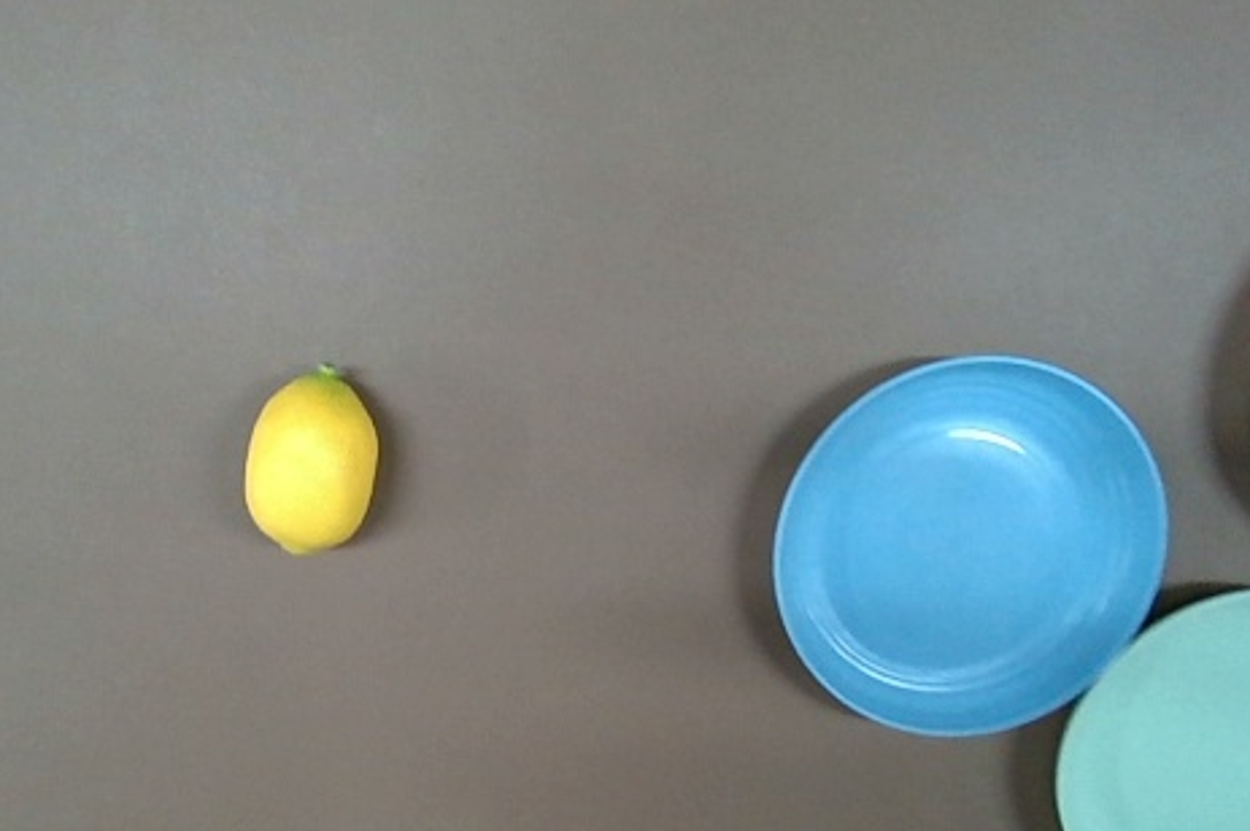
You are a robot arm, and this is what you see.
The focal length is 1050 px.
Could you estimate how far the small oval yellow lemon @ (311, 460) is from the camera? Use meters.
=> 0.487 m
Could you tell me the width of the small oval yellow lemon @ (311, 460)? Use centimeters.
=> 6.2 cm
